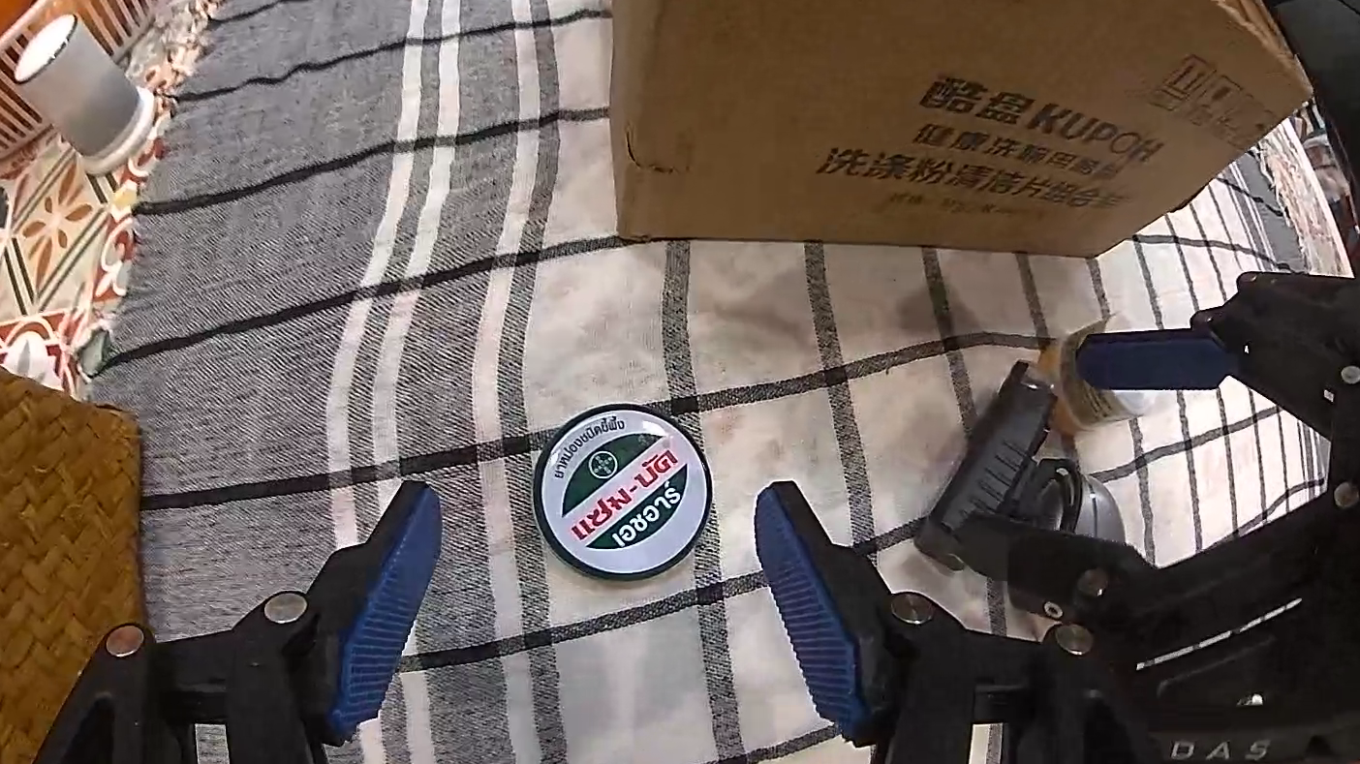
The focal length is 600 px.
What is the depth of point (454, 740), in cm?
14.4
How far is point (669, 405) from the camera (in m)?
0.181
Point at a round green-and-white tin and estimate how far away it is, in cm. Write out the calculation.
Pixel: (622, 492)
Endpoints: (534, 491), (711, 491)
Size in the image = 711 − 534 = 177 px
True size ≈ 4.7 cm
Depth = focal length × true size ÷ size in the image = 600 × 4.7 ÷ 177 = 15.9 cm
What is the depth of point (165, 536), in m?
0.157
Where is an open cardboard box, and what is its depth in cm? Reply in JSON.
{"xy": [906, 42], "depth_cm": 10.1}
